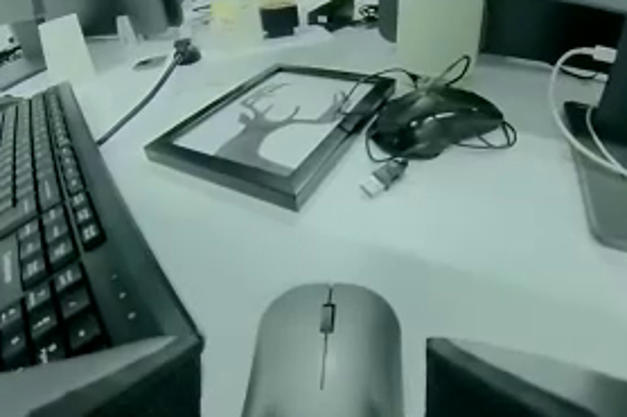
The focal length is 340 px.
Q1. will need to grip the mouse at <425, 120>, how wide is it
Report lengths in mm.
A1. around 49 millimeters

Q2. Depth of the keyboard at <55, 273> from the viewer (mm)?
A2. around 156 millimeters

